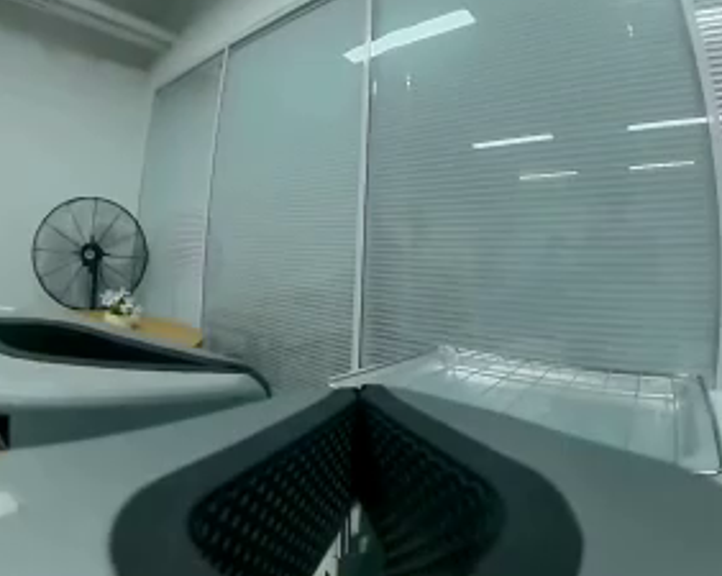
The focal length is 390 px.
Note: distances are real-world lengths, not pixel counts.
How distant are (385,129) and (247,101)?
92.6cm

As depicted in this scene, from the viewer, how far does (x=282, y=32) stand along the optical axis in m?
1.587

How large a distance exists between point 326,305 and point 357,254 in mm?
242

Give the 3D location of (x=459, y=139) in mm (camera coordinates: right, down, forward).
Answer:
(303, -443, 1088)

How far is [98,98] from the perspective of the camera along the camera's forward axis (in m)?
2.355

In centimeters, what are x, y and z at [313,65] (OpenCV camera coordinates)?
(-20.9, -94.5, 146.1)

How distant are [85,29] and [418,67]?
9.322ft

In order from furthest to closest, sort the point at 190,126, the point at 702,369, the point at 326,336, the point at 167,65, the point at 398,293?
the point at 167,65, the point at 190,126, the point at 326,336, the point at 398,293, the point at 702,369

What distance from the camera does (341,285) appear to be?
1.414 metres

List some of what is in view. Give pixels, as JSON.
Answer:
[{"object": "wire rack", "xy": [561, 377]}]

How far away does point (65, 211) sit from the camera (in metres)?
2.213

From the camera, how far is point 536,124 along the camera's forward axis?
3.073 feet

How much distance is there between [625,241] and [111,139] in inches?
125.15

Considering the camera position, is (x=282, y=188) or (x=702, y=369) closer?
(x=702, y=369)

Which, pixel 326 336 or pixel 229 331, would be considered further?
pixel 229 331

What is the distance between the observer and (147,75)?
102.30 inches

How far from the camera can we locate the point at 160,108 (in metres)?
2.468

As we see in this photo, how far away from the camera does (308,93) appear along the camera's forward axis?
1.486 metres
